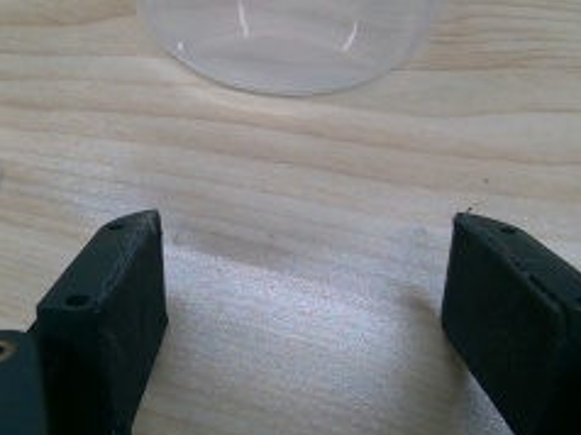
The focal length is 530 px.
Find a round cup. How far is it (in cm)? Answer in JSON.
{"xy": [291, 18], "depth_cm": 15.2}
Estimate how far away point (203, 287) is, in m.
0.11
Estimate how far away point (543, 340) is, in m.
0.07
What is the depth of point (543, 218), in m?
0.12
